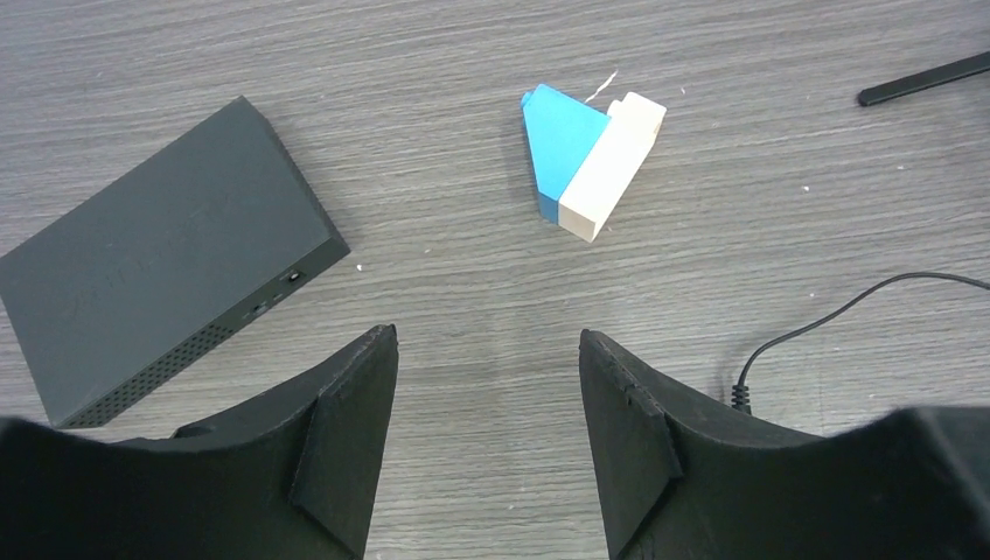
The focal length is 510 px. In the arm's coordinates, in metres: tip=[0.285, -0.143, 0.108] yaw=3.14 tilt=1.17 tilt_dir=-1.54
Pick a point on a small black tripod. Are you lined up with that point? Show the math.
Small black tripod: pixel (967, 64)
Going straight down, the gripper lands at: (508, 378)
Gap right in the picture ≈ 0.213 m
Gap up in the picture ≈ 0.133 m
Picture right, in the arm's axes = (cos(yaw), sin(yaw)) = (cos(3.14), sin(3.14)) = (-1.000, 0.002)
Picture up, in the arm's axes = (-sin(yaw), cos(yaw)) = (-0.002, -1.000)
Move = gap right · picture right + gap up · picture up = 0.213 · (-1.000, 0.002) + 0.133 · (-0.002, -1.000) = (-0.213, -0.133) m
Goal = tip + move = (0.285, -0.143) + (-0.213, -0.133) = (0.072, -0.276) m
Length of the move = √((-0.213)² + (-0.133)²) = 0.251 m
Lined up (within 0.02 m)? 0.251 ≥ 0.02, so no
